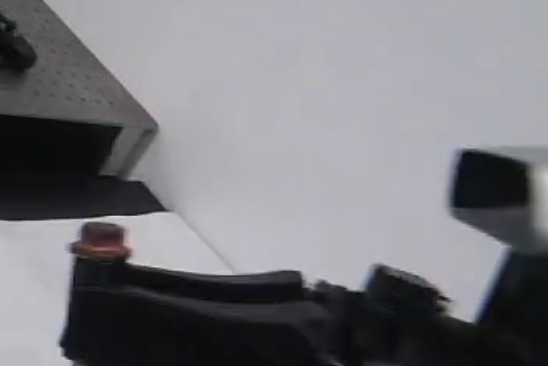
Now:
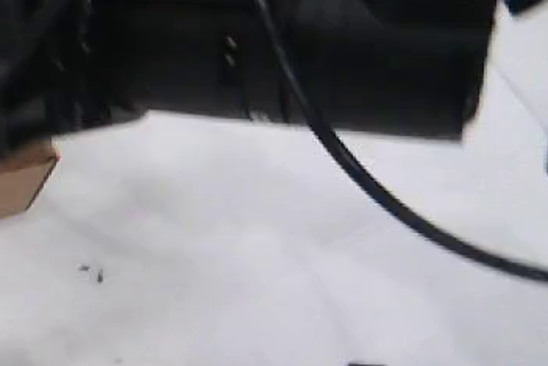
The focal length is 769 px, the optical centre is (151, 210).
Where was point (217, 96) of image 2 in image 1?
moved
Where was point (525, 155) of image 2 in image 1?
out of view
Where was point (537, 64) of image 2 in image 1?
hidden
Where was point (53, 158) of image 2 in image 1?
out of view
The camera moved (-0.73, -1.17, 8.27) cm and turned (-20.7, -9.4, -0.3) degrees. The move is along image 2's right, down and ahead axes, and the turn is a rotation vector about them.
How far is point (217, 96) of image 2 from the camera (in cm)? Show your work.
Same point in image 1: it moved, so can't triangulate
Estimated depth ≈ 22.7 cm
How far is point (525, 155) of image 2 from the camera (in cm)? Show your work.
Same point in image 1: out of view, so can't triangulate
Estimated depth ≈ 64.2 cm
